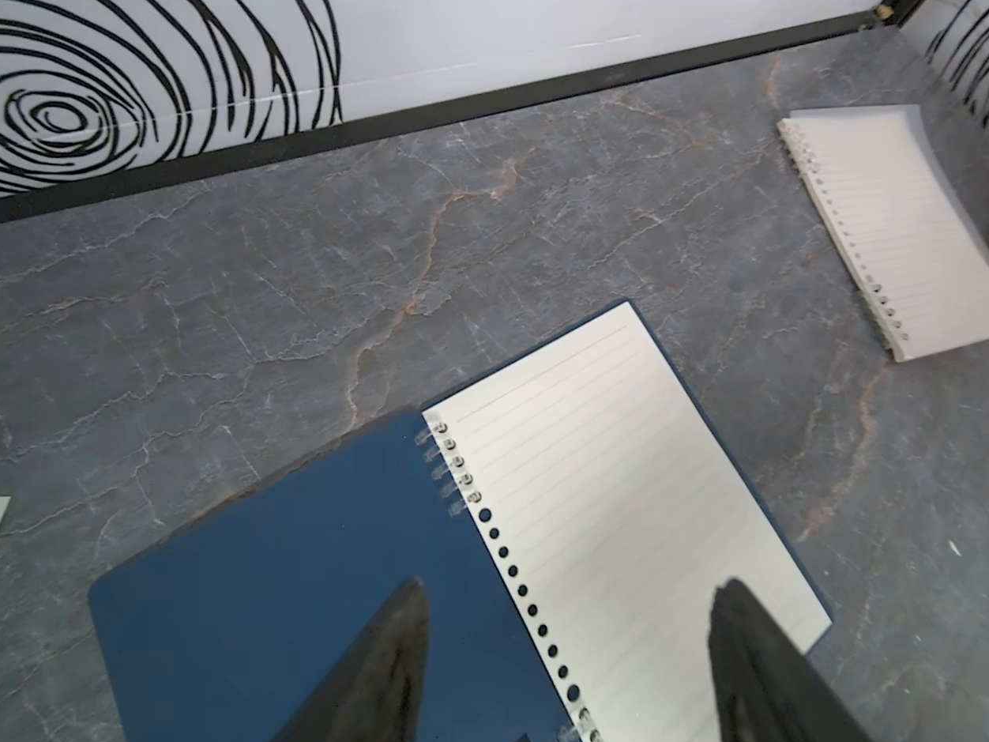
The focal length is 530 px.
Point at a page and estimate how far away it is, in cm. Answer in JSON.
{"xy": [628, 518], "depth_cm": 29.0}
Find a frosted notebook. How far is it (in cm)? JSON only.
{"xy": [934, 284], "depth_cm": 42.2}
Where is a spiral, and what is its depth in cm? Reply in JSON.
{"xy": [49, 44], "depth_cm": 26.1}
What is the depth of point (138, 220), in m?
0.29
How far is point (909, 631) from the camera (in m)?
0.30
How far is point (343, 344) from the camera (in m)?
0.29
